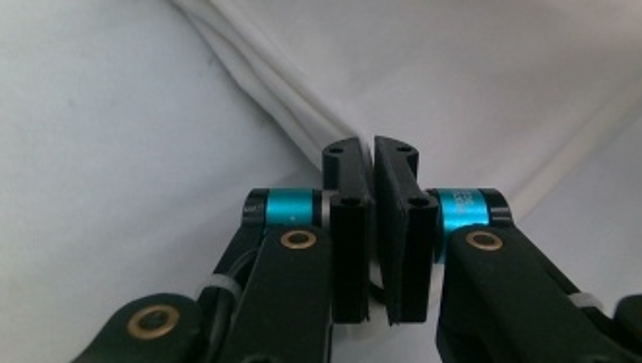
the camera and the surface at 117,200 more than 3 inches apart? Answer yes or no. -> yes
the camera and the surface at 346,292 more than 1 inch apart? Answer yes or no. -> yes
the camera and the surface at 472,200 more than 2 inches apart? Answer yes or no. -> yes
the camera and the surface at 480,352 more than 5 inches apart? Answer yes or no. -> no
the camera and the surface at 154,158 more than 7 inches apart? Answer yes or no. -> no
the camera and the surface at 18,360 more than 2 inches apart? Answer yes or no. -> yes
